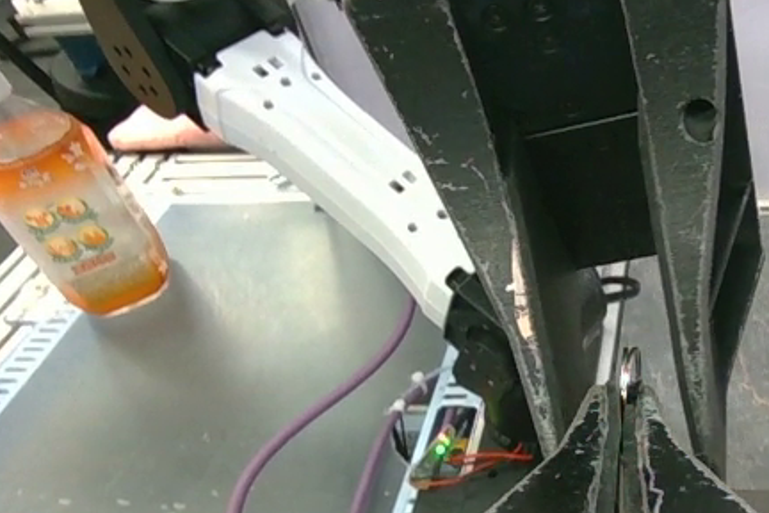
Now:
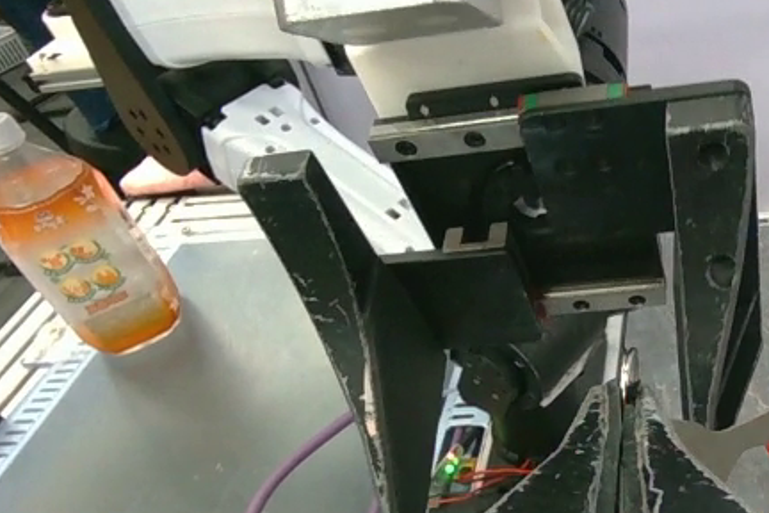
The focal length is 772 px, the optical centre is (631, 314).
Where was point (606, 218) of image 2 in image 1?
moved
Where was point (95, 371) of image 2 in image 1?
[80, 332]
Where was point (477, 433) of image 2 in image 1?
[469, 414]
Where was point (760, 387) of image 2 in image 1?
[755, 380]
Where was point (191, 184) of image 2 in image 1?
[183, 141]
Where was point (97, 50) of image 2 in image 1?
[90, 7]
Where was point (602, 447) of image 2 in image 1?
on the gripper
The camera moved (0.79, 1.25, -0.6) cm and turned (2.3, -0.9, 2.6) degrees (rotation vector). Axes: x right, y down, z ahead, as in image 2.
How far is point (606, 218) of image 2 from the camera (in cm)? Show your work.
Match in image 1: it moved, so can't triangulate
Depth by eye ≈ 22.4 cm
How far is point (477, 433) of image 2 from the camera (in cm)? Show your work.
Match in image 1: (469, 414)
Lens distortion: small
Corrected for the turn = (469, 414) rotated by (-2.3, 0.9, -2.6) degrees = (486, 452)
Disparity in y = 452 - 433 = 19 px
Pixels from centre = 452 - 314 = 138 px
Depth = (focal length × move down - pixels from centre × move ahead) / disparity = (772 × 1.25 - 138 × (-0.6)) / 19 = (965 - (-82.8)) / 19 = 1047.8 / 19 = 55.1 cm
